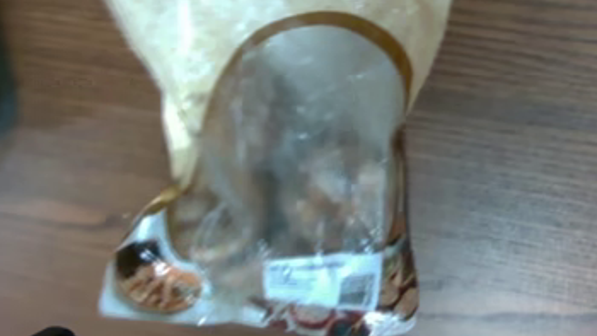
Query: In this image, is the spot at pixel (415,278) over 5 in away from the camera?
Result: Yes.
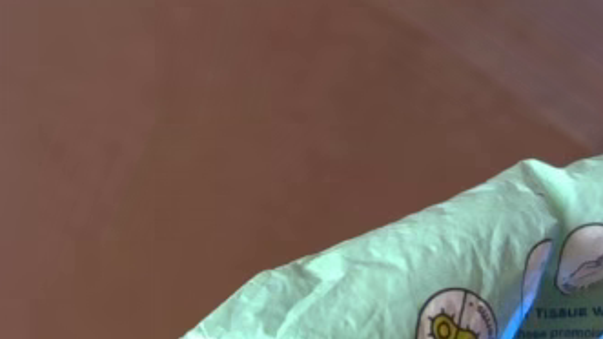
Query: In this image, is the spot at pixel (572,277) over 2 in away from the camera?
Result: Yes.
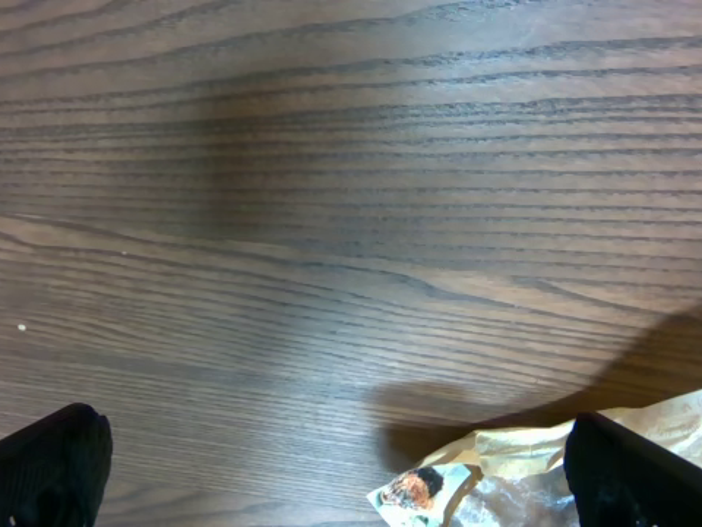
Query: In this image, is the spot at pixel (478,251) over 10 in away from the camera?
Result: No.
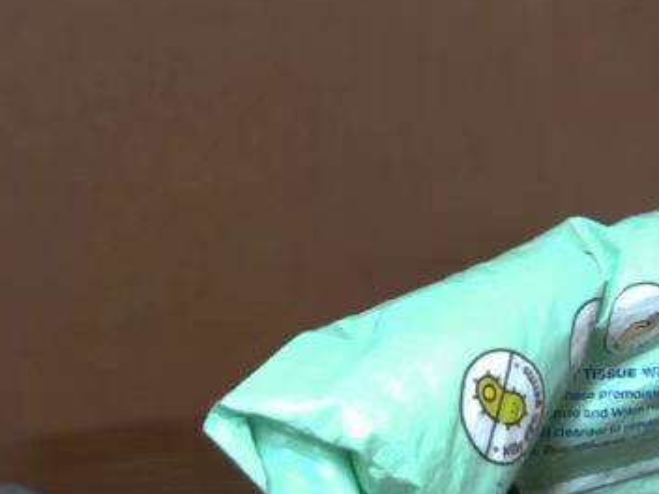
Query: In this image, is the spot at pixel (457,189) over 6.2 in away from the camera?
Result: Yes.
